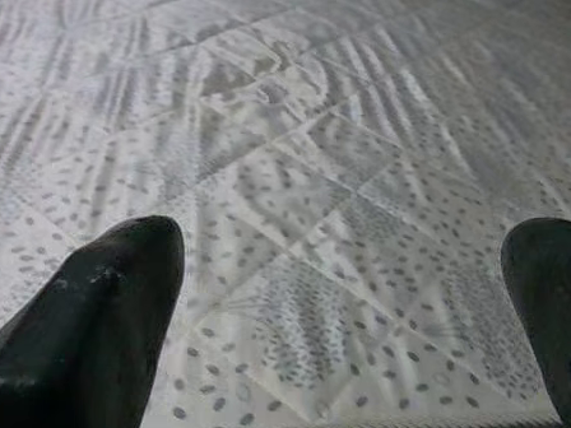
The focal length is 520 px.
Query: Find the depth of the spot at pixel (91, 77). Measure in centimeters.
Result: 52.4
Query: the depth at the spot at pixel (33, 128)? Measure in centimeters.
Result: 45.4
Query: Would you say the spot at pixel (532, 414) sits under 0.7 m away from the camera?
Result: yep
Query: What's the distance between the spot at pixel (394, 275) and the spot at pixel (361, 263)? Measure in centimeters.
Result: 2.7
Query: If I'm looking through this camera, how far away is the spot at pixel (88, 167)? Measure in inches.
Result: 16.8
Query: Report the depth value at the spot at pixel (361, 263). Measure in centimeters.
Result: 39.1
